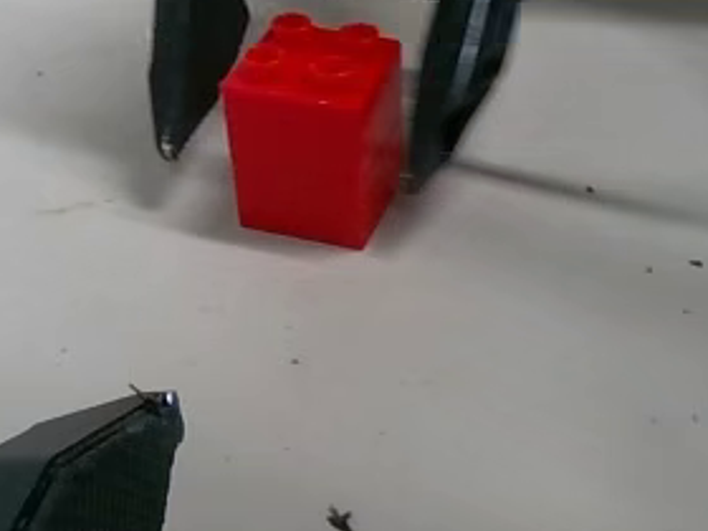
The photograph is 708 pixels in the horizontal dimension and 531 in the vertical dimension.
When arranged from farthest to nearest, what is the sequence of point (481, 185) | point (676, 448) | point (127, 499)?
point (481, 185)
point (676, 448)
point (127, 499)

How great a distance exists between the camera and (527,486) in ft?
0.60

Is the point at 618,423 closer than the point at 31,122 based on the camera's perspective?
Yes

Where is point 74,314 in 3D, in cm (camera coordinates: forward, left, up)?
(22.2, 6.0, -1.1)

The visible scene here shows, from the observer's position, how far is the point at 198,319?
0.22 meters

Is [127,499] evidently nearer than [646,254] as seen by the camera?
Yes

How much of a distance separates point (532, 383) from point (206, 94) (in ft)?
0.37

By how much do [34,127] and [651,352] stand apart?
0.17 metres

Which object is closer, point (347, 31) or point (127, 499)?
point (127, 499)

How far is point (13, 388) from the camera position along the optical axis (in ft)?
0.68

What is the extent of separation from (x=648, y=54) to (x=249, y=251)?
149mm

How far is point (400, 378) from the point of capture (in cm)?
20.7

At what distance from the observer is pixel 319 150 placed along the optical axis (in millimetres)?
219

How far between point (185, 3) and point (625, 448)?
0.15m

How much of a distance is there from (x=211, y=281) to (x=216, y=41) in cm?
6.8

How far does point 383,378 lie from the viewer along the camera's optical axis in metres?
0.21

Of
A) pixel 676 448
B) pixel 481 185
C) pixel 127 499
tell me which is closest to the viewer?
pixel 127 499

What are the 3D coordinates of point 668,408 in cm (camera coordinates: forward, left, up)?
(19.5, -6.3, -2.9)

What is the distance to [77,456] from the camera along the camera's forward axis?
8.1 cm

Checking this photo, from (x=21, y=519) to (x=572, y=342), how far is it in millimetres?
158

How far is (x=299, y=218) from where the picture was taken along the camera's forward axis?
9.20 inches

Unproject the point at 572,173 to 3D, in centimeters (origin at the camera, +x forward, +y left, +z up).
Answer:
(26.1, -5.7, 2.4)

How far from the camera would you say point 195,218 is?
0.803 ft
